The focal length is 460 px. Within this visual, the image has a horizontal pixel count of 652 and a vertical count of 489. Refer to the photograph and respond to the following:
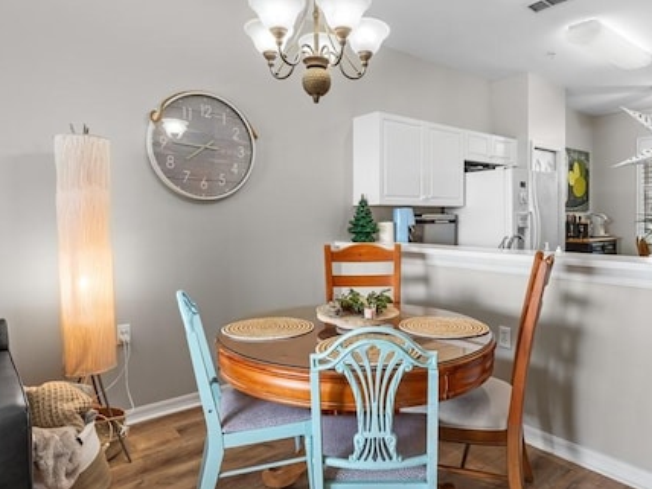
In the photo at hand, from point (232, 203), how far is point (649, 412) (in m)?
2.63

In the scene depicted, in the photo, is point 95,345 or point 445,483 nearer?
point 445,483

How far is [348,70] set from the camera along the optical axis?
379cm

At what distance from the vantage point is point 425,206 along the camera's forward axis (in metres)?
4.12

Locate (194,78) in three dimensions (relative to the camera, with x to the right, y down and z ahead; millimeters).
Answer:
(-850, -1087, 3025)

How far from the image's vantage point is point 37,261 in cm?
258

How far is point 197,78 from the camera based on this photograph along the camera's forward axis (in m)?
3.03

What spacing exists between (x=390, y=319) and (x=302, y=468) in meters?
0.81

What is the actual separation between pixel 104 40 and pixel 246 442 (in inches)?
92.8

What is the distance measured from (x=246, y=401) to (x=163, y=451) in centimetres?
92

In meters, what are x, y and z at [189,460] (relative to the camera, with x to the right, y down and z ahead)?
(-0.68, 1.08, 2.42)

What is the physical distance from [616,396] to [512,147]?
124 inches

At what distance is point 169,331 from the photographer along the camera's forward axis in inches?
119

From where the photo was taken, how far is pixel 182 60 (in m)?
2.98

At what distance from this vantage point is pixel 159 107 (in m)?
2.89

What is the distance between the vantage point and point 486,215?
4.11 metres

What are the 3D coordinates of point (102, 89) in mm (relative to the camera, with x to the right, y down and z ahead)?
(-1277, -902, 2721)

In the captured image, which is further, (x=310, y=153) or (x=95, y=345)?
(x=310, y=153)

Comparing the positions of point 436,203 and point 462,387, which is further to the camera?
point 436,203

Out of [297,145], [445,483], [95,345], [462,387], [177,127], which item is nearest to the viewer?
[462,387]

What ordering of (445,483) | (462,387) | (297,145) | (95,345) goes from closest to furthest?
(462,387) < (445,483) < (95,345) < (297,145)

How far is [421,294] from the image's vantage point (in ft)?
10.0

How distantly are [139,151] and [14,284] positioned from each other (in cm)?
97
